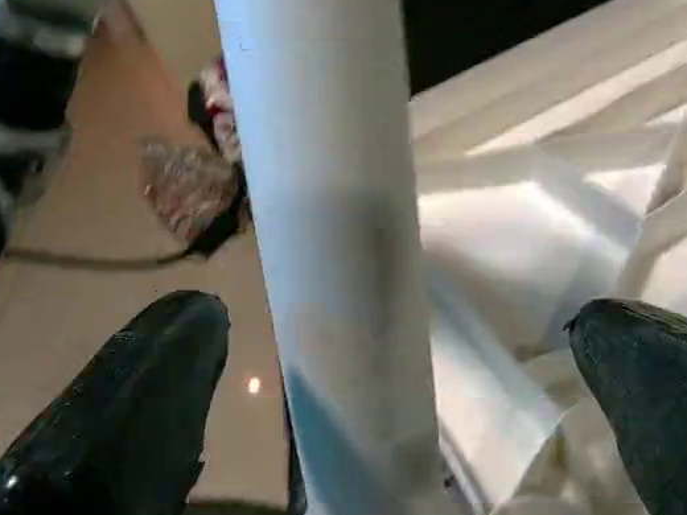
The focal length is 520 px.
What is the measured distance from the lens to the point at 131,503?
0.211 ft

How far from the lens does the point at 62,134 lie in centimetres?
29.0

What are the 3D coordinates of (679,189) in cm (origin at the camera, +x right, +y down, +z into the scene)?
(19.9, -4.1, 30.6)

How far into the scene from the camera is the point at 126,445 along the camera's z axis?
64 mm

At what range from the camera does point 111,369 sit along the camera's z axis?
0.231 ft

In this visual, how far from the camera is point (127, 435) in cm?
6.4

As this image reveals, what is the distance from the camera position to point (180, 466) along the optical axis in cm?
7.8

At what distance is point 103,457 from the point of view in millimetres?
60

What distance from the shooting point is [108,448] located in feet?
0.199

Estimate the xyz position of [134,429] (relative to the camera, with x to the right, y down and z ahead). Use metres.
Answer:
(-0.026, 0.021, 0.066)

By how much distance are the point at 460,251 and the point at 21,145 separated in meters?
0.246

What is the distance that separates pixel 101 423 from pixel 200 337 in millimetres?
26

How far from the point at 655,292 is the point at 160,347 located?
262 mm

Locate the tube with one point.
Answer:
(330, 246)
